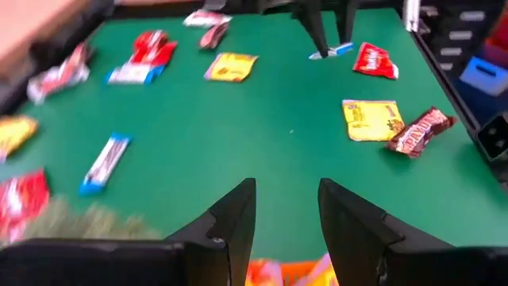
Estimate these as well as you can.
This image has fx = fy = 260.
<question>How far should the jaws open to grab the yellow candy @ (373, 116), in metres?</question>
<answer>0.075 m.</answer>
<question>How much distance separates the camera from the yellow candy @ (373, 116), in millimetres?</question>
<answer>362 mm.</answer>
